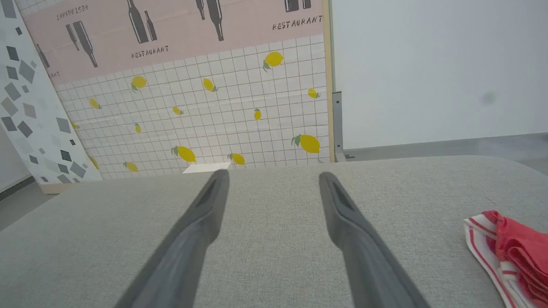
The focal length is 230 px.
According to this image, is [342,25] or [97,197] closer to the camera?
[97,197]

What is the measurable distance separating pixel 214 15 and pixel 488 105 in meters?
1.205

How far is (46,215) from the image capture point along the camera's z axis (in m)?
0.463

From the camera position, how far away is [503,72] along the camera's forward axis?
94.3 centimetres

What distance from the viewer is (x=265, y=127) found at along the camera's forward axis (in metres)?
0.987

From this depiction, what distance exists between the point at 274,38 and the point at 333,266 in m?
0.802

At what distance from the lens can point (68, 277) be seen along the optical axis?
29.3 cm

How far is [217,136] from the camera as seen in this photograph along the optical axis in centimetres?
103.9

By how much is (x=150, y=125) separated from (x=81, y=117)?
375 mm

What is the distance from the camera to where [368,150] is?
3.835ft

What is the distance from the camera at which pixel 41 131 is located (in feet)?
3.823

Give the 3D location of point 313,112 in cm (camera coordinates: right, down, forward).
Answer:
(15.9, -16.8, 93.2)

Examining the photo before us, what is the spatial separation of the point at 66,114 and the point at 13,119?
15.60 inches

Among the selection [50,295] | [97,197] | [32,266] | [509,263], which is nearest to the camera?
[509,263]

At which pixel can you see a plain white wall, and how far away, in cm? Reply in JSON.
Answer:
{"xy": [433, 60], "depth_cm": 96.1}

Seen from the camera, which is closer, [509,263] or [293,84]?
[509,263]

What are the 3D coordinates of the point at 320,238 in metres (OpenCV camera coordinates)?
(0.059, 0.107, 0.292)

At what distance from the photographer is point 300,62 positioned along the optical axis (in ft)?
2.819
